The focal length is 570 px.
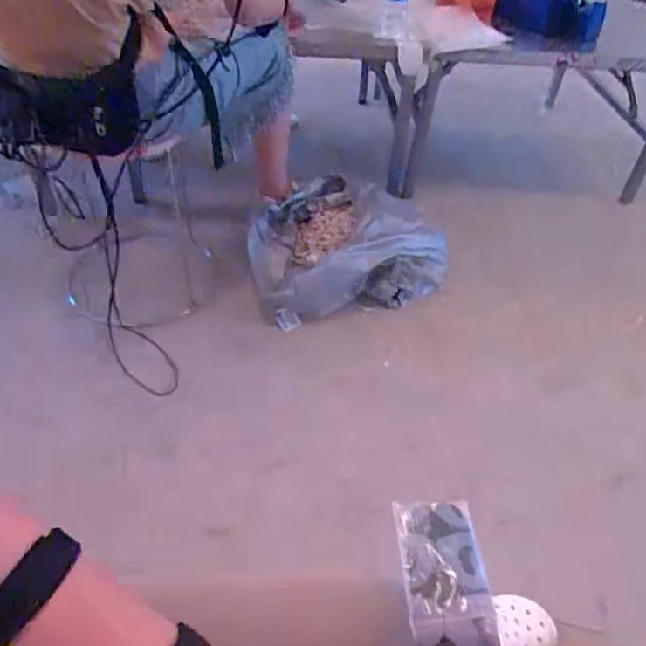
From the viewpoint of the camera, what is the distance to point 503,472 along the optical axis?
103.5 centimetres

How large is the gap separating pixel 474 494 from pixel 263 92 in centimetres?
99.1

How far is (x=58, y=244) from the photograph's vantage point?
1.320m

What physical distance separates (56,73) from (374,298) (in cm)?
79.9

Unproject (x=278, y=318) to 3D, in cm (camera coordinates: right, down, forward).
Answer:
(-10.3, -1.1, 136.3)

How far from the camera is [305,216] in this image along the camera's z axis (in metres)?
1.518

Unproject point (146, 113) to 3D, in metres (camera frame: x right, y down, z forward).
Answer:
(-0.284, -0.339, 0.935)

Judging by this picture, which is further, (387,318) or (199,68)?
(387,318)

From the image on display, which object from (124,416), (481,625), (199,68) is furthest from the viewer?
(124,416)

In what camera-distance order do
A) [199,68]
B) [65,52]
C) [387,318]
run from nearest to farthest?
1. [65,52]
2. [199,68]
3. [387,318]

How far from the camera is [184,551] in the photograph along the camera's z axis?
1036 millimetres

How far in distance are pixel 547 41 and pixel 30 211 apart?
141.5 centimetres

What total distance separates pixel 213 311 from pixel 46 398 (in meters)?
0.402

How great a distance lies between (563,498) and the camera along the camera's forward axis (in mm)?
1012

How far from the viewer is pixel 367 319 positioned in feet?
4.440

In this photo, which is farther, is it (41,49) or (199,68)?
(199,68)

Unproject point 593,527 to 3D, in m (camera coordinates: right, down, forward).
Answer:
(0.466, 0.352, 0.974)

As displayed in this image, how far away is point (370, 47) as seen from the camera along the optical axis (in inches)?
55.75

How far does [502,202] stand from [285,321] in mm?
855

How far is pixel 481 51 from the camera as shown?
142.4cm

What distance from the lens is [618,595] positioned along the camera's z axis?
93.8 centimetres

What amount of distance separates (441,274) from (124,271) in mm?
824

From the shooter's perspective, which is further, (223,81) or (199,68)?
(223,81)
